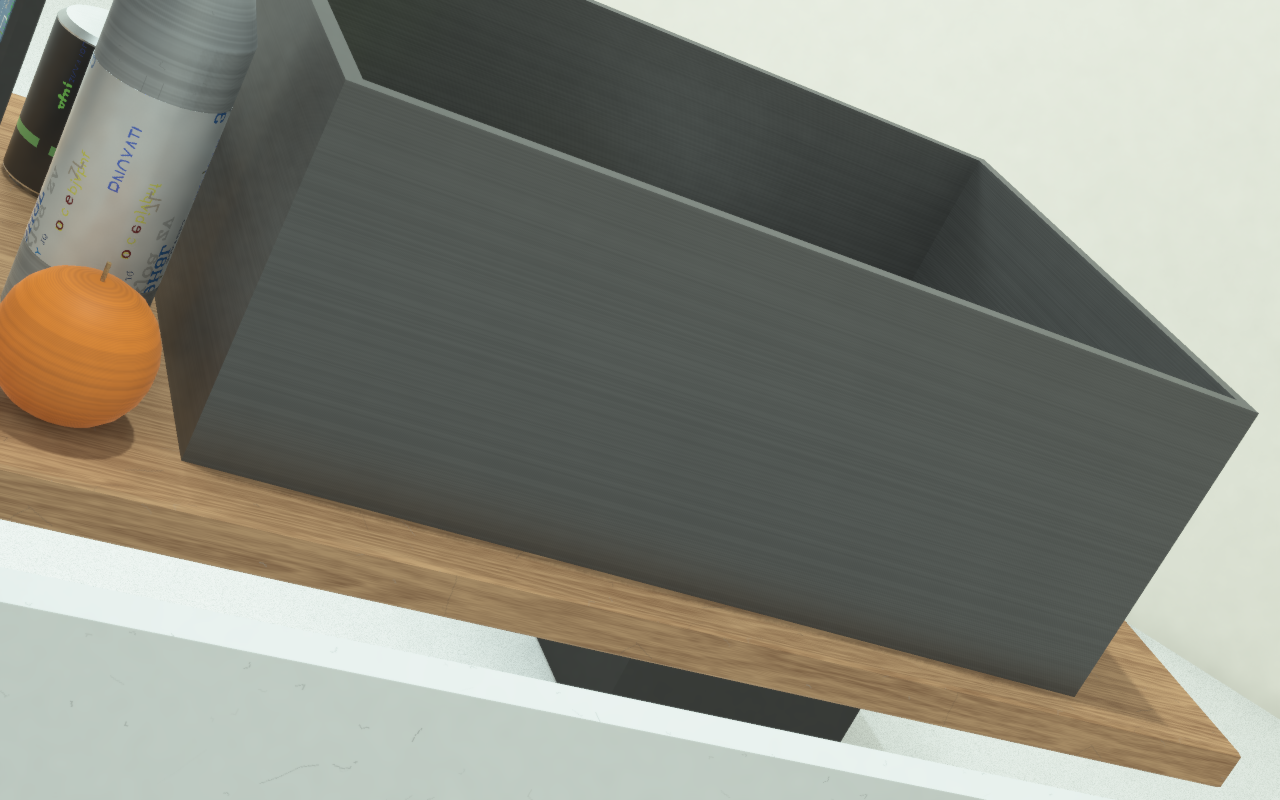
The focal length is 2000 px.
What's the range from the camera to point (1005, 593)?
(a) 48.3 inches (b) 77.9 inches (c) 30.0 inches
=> a
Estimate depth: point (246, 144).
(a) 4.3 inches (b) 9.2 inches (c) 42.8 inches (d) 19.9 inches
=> c
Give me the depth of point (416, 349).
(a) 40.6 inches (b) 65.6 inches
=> a
